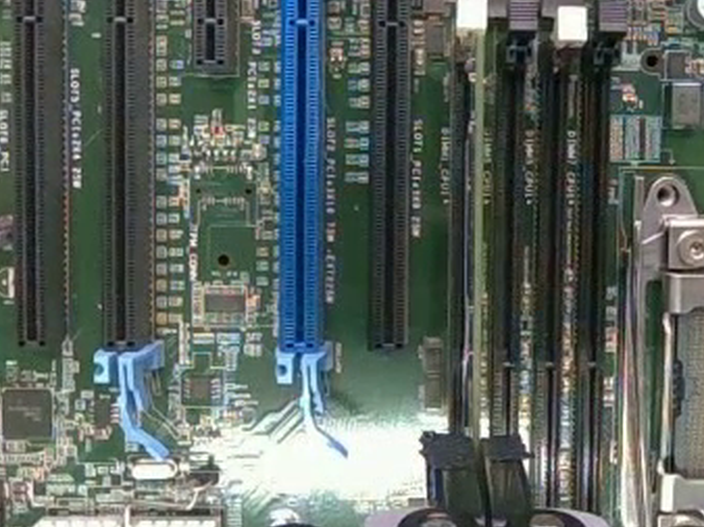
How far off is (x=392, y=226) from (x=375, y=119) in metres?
0.026

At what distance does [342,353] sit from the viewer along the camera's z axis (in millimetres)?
203

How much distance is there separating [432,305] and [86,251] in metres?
0.084

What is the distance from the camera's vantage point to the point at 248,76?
7.76 inches

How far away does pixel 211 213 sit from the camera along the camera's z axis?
20.1cm

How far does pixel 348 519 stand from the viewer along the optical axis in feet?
0.681

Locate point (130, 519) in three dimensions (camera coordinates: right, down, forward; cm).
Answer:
(-5.2, 6.1, 20.7)

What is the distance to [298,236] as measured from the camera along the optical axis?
19.5cm

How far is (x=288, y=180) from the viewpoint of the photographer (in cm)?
19.3

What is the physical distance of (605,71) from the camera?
186mm

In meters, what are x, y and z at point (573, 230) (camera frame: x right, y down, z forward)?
(0.054, -0.008, 0.194)

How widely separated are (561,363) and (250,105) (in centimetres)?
9.7

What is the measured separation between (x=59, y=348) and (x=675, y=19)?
16.9cm

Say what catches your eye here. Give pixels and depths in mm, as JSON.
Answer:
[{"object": "ram", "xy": [478, 234], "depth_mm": 193}]

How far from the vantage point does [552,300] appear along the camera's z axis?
0.196 metres
